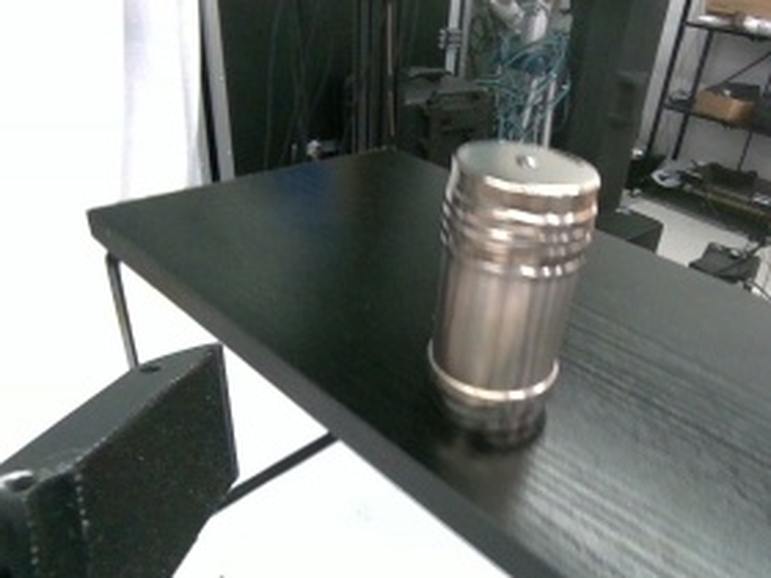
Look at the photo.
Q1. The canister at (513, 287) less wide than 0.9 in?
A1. No

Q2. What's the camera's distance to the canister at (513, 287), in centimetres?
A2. About 15.8 cm

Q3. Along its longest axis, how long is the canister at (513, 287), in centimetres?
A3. About 8.8 cm

